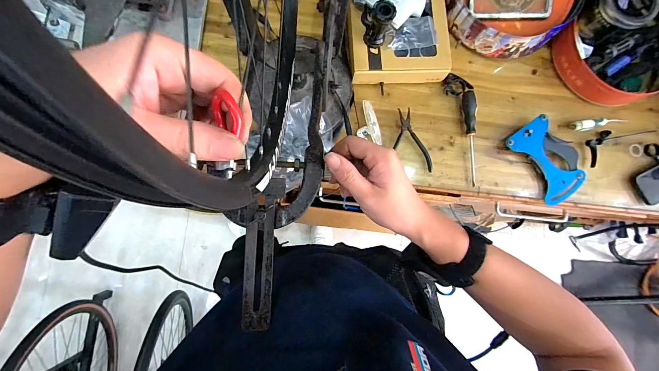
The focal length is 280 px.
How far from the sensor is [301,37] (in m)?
0.553

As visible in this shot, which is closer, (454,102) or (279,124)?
(279,124)

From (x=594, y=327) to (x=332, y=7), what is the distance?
0.462 m

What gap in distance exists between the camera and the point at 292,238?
4.630 feet

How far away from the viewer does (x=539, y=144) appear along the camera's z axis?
2.172ft

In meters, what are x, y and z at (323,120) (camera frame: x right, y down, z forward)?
(-0.014, -0.143, 0.625)

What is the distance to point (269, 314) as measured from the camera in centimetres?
28.5

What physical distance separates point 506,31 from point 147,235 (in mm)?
1613

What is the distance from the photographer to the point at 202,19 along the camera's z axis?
27.11 inches

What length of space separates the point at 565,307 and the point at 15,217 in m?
0.480

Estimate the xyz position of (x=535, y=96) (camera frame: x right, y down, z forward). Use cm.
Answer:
(51.5, -22.2, 71.3)

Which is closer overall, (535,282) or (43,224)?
(43,224)

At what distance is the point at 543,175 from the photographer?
2.197ft

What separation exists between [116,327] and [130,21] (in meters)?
1.352

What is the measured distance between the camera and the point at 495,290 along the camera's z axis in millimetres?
305

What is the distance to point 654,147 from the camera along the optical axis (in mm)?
700

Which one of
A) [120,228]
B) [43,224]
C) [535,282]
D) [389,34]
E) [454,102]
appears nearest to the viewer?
[43,224]

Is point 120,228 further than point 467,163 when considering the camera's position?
Yes

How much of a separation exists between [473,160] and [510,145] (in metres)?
0.089

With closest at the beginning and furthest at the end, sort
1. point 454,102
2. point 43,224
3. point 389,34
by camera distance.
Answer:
1. point 43,224
2. point 389,34
3. point 454,102

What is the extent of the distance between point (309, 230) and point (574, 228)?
1.277m

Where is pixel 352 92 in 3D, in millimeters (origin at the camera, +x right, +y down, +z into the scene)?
(54, -217, 664)

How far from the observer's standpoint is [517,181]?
69.0 centimetres
